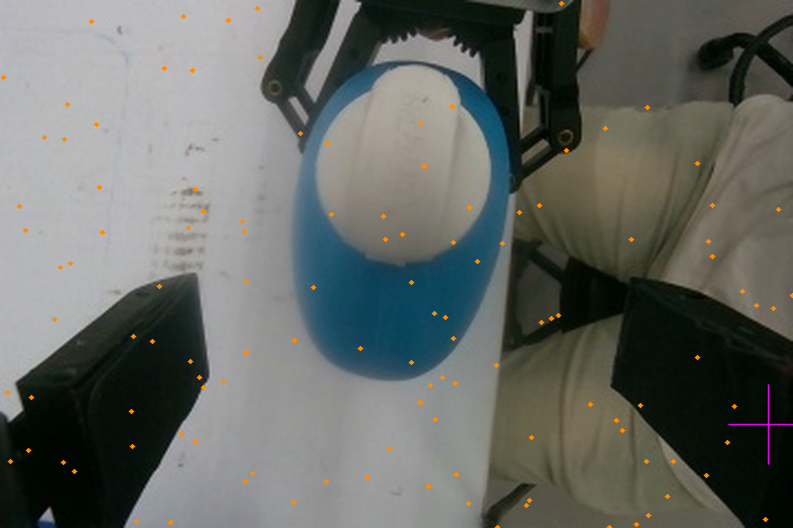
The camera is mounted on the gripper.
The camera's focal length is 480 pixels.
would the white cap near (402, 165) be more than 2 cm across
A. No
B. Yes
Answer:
B
